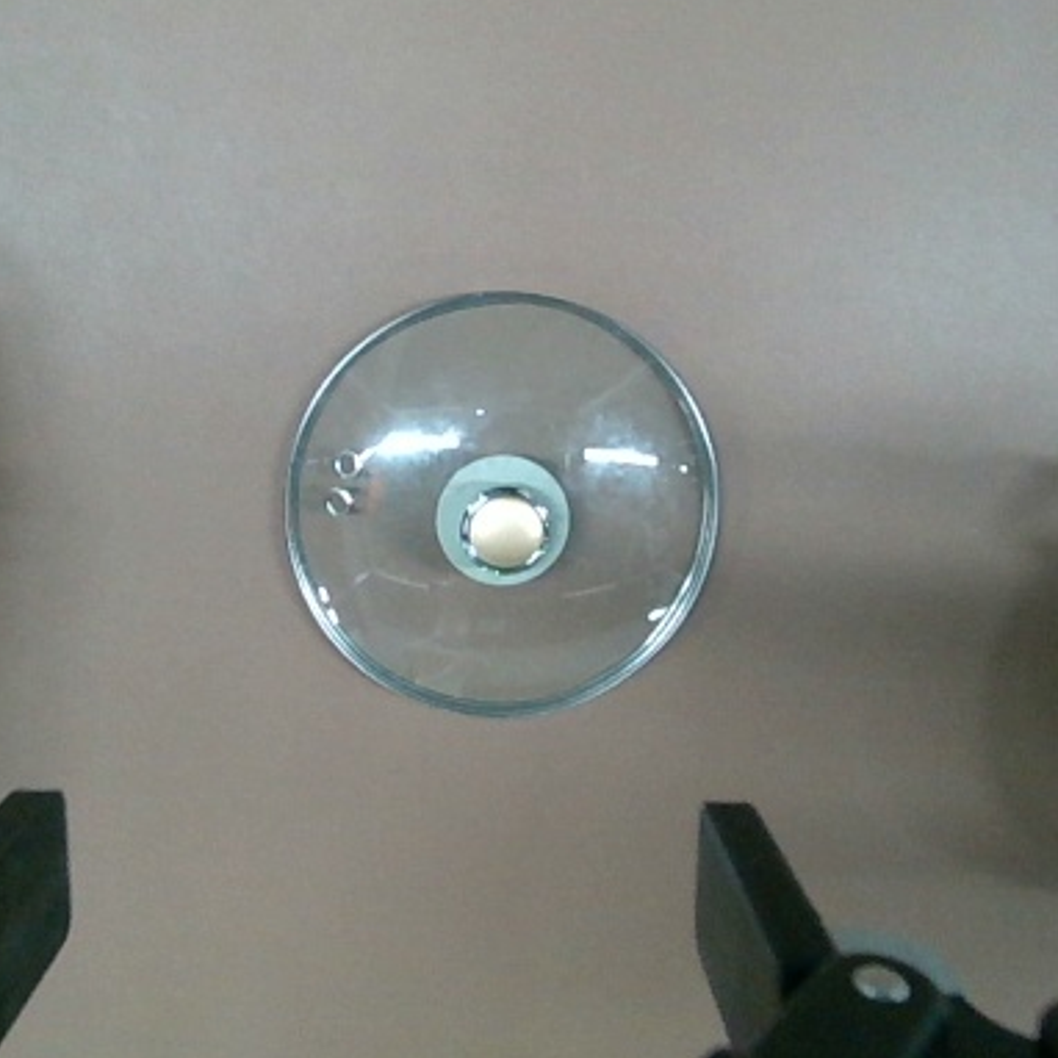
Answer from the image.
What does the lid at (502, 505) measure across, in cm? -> 23.9cm
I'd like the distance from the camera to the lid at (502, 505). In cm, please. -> 54.1cm
